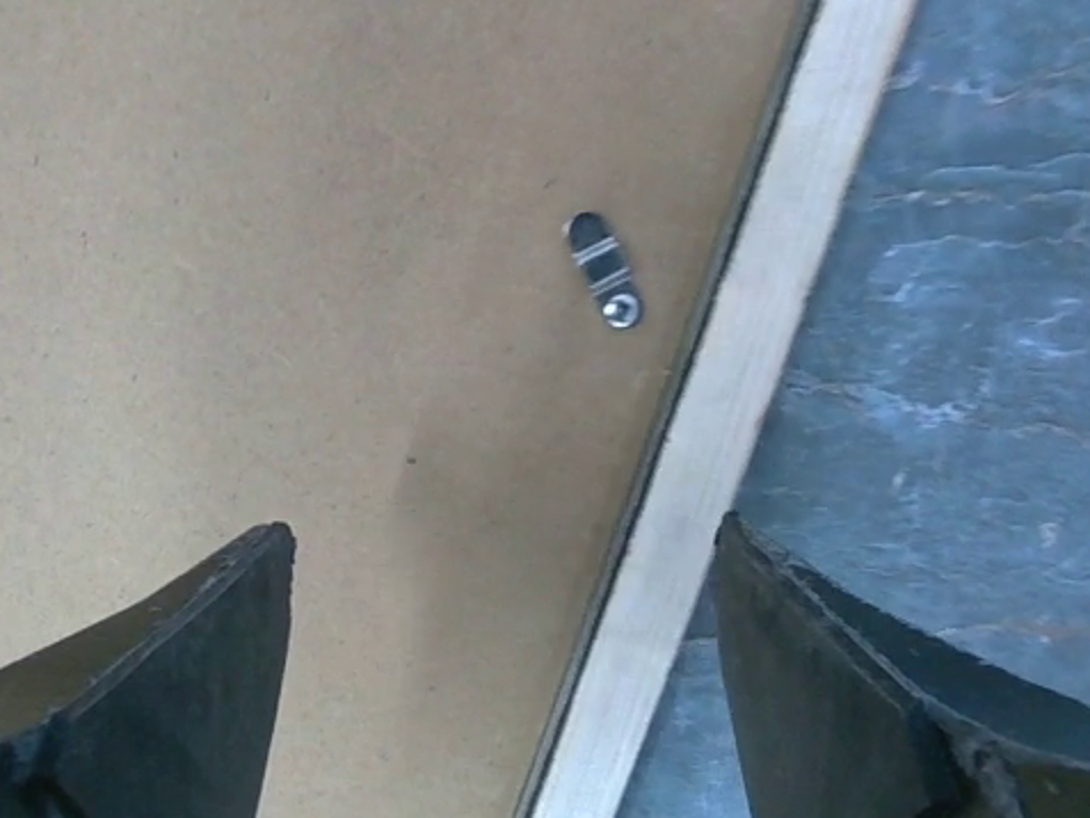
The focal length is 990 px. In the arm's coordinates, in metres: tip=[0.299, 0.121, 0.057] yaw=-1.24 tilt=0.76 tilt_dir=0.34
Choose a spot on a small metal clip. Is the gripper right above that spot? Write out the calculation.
Small metal clip: at (592, 241)
Where the gripper would land: (505, 487)
Gap right in the picture ~ 0.016 m
Gap up in the picture ~ 0.047 m
Picture right, in the arm's axes = (cos(yaw), sin(yaw)) = (cos(-1.24), sin(-1.24)) = (0.325, -0.946)
Picture up, in the arm's axes = (-sin(yaw), cos(yaw)) = (0.946, 0.325)
Move = gap right * picture right + gap up * picture up = 0.016 * (0.325, -0.946) + 0.047 * (0.946, 0.325) = (0.050, 0.000) m
Target = tip + move = (0.299, 0.121) + (0.050, 0.000) = (0.349, 0.121) m
Length of the move = sqrt(0.050**2 + 0.000**2) = 0.050 m
Lined up (within 0.02 m)? 0.050 >= 0.02, so no
